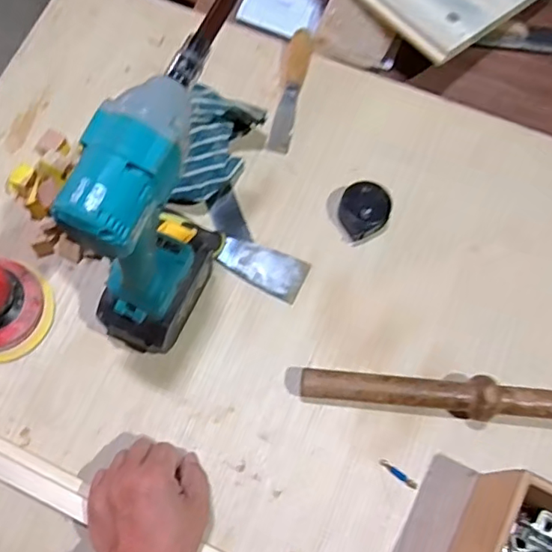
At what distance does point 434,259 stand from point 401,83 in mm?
230

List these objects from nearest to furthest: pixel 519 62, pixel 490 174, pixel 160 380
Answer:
pixel 160 380
pixel 490 174
pixel 519 62

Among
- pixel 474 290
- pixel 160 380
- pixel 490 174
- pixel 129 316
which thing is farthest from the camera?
pixel 490 174

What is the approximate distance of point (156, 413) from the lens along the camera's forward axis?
0.515 m

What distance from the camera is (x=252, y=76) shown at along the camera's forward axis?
68.8 centimetres

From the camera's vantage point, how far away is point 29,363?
1.698ft

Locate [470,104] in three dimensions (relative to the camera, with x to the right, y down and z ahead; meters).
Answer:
(0.230, -0.199, 0.707)

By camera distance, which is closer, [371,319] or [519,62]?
[371,319]

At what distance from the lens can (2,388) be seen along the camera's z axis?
507 mm

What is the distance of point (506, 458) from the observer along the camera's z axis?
1.762ft

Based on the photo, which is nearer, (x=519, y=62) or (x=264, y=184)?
(x=264, y=184)

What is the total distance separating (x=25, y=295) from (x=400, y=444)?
0.413 meters

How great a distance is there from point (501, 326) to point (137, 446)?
39.8 cm

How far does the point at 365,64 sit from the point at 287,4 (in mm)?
143

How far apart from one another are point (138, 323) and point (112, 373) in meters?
0.082

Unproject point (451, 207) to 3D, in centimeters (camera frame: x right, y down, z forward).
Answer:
(19.4, -7.1, 64.1)

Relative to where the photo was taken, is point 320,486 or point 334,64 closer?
point 320,486

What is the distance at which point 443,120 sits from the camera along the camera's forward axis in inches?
26.94

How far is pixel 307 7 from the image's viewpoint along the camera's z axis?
748 mm

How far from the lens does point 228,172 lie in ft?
1.995

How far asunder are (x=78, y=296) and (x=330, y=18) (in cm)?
45.3

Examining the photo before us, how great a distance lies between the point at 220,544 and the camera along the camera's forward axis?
0.469 meters

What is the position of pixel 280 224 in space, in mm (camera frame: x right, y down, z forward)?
(2, -53, 611)
